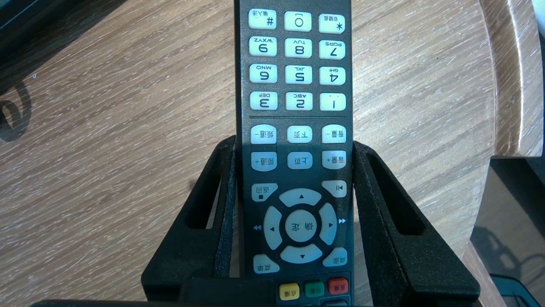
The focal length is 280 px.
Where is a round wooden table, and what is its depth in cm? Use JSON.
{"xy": [515, 85], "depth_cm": 14.0}
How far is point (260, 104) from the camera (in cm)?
12.8
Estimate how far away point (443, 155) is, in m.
0.146
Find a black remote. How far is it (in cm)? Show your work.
Position in the image: (298, 76)
Opposite edges: (236, 153), (351, 151)
Size in pixels = √((351 − 236)² + (153 − 151)²) = 115 px
Real size ≈ 5.6 cm
Depth = focal length × real size / size in pixels = 280 × 5.6 / 115 = 13.6 cm
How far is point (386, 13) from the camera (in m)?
0.144
